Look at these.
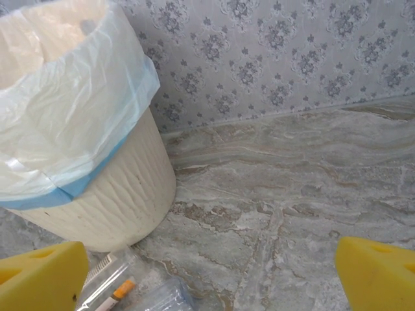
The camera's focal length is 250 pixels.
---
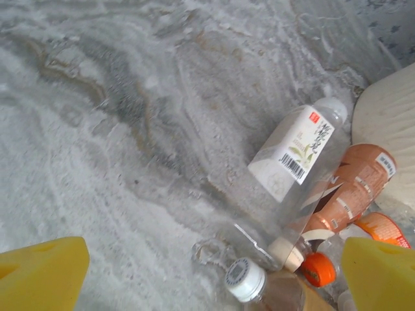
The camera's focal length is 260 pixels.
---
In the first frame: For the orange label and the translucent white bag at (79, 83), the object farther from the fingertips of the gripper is the orange label.
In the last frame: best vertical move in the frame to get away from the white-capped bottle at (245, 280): up
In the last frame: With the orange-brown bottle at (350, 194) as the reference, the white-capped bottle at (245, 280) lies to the left in the picture.
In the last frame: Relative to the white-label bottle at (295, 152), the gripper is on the left.
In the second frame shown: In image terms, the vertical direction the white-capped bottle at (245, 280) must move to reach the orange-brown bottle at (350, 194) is up.
